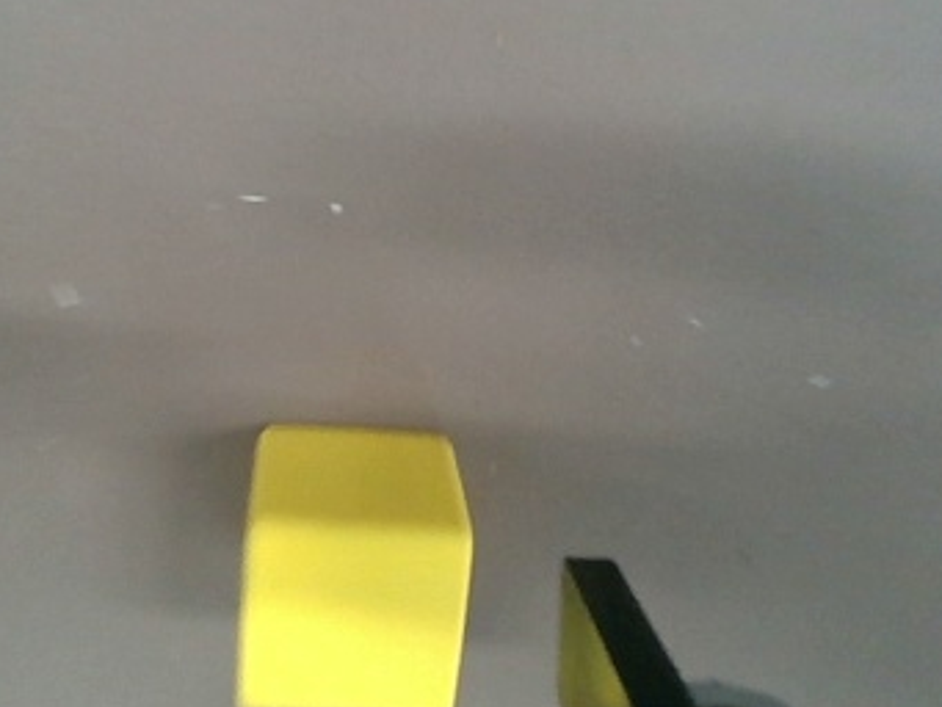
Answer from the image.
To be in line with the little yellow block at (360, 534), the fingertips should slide 19 millimetres right.
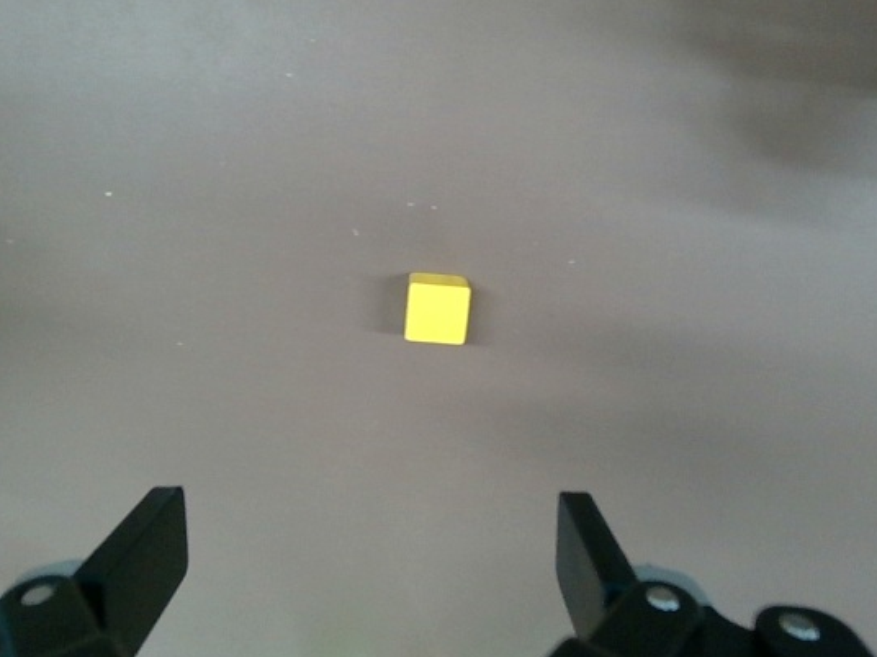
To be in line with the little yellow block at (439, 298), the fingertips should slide 30 millimetres right.
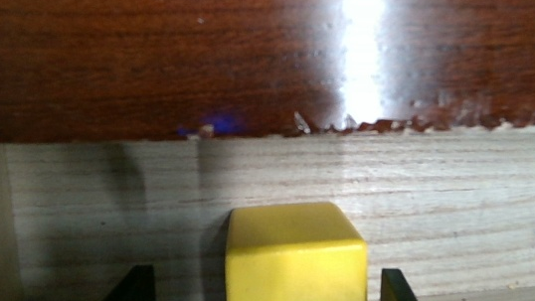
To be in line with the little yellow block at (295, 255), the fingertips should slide 10 millimetres right.
